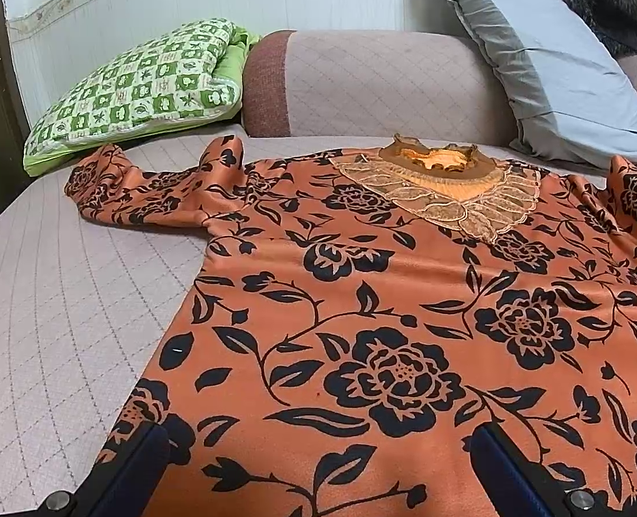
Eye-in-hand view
viewer distance to the quilted pink bed at pixel column 18, row 341 (inches)	8.8
distance from the quilted pink bed at pixel column 18, row 341 to the spot at column 447, row 71 (inches)	28.5
the spot at column 332, row 75 vs the spot at column 431, row 336 nearer camera	spot at column 431, row 336
